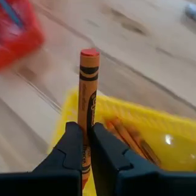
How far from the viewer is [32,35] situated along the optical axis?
223 mm

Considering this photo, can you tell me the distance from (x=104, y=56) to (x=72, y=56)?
40 mm

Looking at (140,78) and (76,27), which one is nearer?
(140,78)

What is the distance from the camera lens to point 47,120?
9.39 inches

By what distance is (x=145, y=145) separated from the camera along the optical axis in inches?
8.12

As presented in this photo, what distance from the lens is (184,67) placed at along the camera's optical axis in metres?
0.216

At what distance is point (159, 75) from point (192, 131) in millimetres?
70

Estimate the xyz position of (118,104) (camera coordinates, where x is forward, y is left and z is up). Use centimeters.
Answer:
(17.4, -1.7, -0.6)

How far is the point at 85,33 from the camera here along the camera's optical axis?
242 mm

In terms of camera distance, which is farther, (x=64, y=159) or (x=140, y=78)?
(x=140, y=78)

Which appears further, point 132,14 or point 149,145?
point 132,14

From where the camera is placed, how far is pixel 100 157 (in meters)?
0.079

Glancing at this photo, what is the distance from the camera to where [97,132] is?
91 millimetres

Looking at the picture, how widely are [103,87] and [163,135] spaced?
0.081 m

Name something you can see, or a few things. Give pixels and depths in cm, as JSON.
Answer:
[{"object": "orange crayon", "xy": [88, 88], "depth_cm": 9.1}, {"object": "yellow basket", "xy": [188, 143], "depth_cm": 20.4}]

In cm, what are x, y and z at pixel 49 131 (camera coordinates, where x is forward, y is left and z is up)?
(23.6, 6.0, -4.1)

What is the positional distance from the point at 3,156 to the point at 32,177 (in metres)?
0.248

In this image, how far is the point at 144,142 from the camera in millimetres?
207
